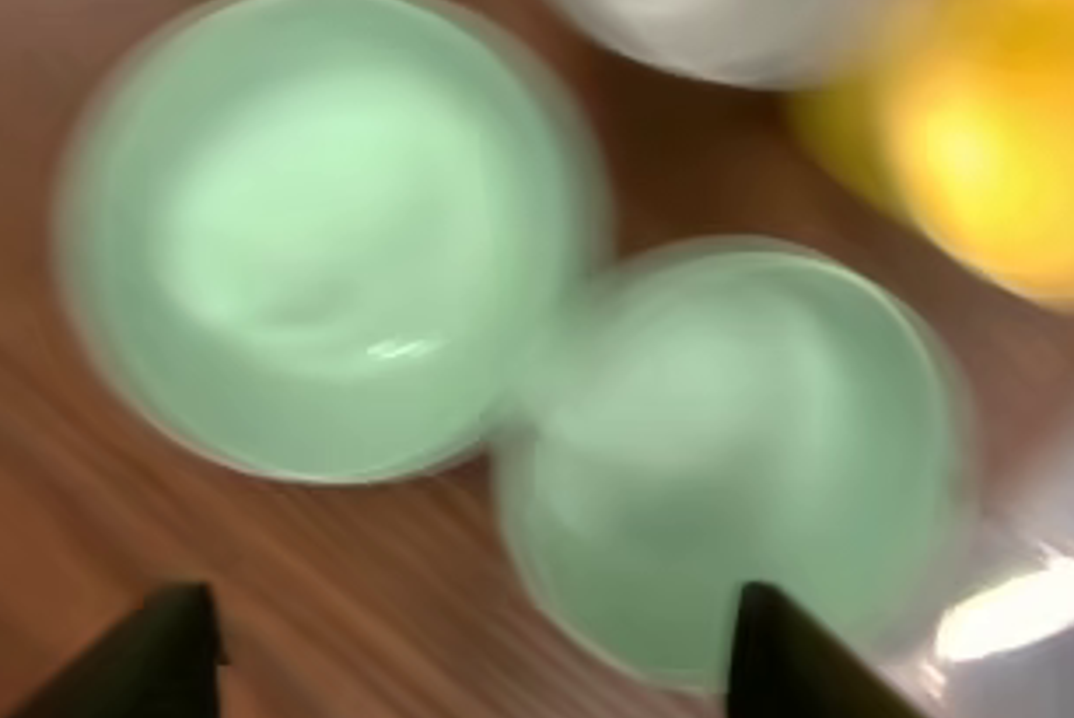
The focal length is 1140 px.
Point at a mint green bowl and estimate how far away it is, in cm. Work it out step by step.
Position in the image: (327, 180)
Edges: (169, 430), (471, 17)
Apparent size = √((471 - 169)² + (430 - 17)²) = 512 px
Physical size ≈ 14.2 cm
Depth = focal length · physical size / apparent size = 1140 · 14.2 / 512 = 31.6 cm
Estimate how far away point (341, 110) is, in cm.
30.8
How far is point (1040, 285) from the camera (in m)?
0.254
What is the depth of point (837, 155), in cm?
31.3
